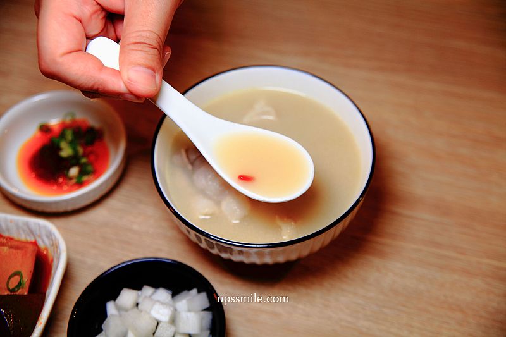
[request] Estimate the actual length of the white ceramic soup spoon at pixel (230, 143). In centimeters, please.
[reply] approximately 14.0 cm
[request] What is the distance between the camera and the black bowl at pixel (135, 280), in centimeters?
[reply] approximately 39.6 cm
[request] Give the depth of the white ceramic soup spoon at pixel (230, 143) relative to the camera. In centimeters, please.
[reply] approximately 40.1 cm
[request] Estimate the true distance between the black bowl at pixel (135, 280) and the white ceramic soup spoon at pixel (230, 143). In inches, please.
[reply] approximately 3.6 in
